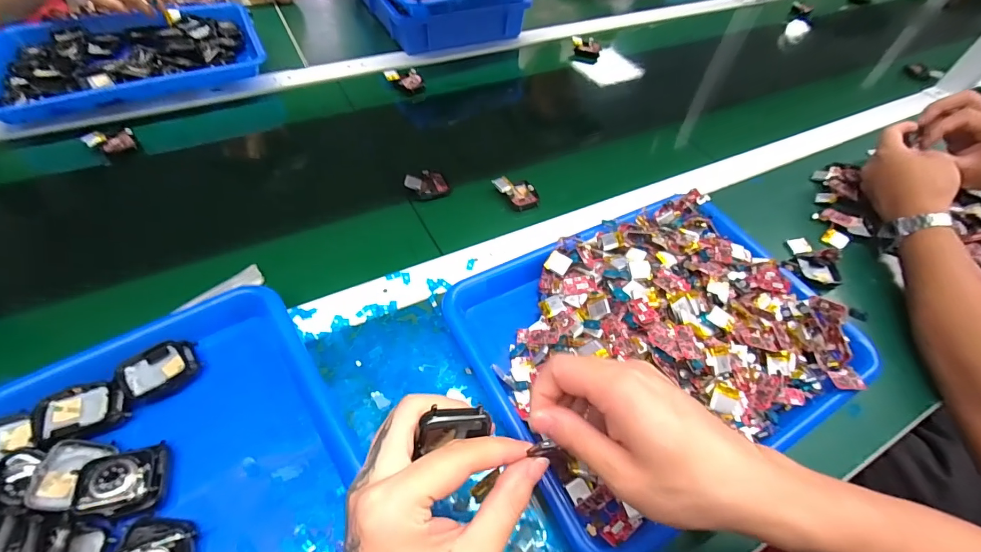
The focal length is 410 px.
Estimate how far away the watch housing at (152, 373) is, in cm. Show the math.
Edge pixels: (122, 390), (196, 353)
Physical size ≈ 6.6 cm
Size in pixels = √((196 − 122)² + (390 − 353)²) = 83 px
Depth = focal length × physical size ÷ size in pixels = 410 × 6.6 ÷ 83 = 32.6 cm
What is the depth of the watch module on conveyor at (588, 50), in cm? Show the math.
Edge pixels: (573, 50), (601, 50)
Physical size ≈ 5.2 cm
Size in pixels = 601 − 573 = 28 px
Depth = focal length × physical size ÷ size in pixels = 410 × 5.2 ÷ 28 = 76.1 cm
